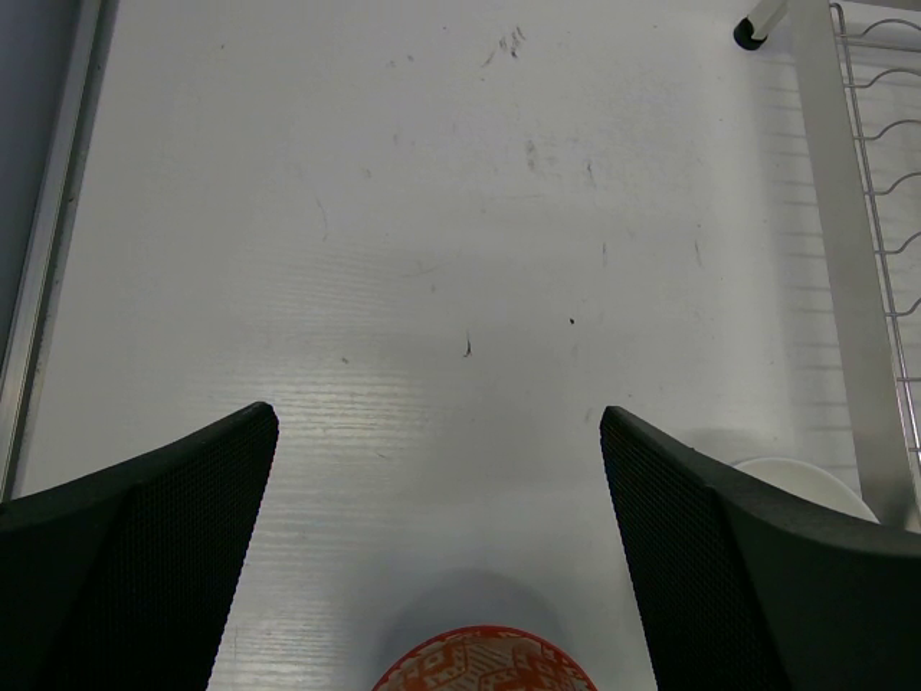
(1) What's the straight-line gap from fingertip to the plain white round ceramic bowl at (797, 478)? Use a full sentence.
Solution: The gap between the jaw tips and the plain white round ceramic bowl is about 8.9 inches.
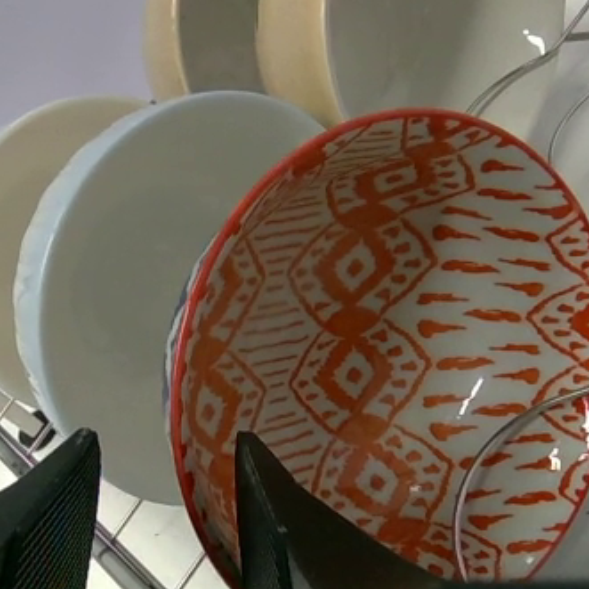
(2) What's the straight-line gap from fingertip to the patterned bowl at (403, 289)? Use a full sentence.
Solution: The gap between the jaw tips and the patterned bowl at (403, 289) is about 3.4 inches.
